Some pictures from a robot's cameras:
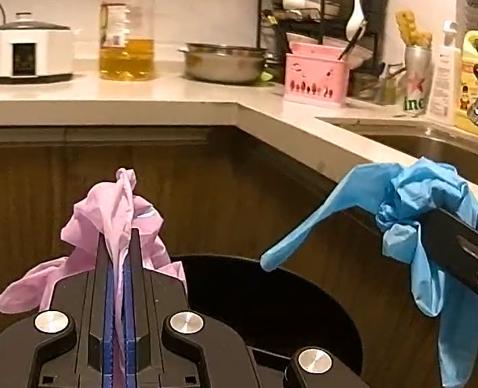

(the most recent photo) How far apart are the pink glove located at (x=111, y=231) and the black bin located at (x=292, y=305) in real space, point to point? 302 millimeters
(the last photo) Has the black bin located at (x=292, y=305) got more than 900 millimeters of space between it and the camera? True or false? false
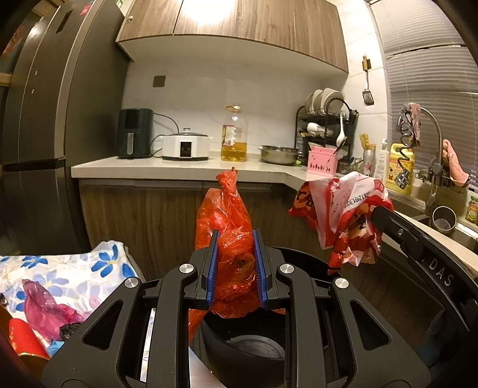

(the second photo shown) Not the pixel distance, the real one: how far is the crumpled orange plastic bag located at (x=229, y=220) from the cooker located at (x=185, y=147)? 839 millimeters
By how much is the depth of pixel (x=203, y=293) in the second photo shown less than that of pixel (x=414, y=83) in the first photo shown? 916 millimeters
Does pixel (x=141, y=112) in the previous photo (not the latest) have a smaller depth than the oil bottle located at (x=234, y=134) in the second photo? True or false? true
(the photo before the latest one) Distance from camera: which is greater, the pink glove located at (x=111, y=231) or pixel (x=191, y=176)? pixel (x=191, y=176)
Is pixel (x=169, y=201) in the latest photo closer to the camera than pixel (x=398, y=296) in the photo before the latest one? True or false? false
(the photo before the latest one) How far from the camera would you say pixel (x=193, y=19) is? 1282 millimeters
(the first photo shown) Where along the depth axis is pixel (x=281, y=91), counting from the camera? 1138 millimeters
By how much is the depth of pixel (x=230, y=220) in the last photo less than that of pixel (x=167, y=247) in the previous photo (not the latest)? 777 millimeters
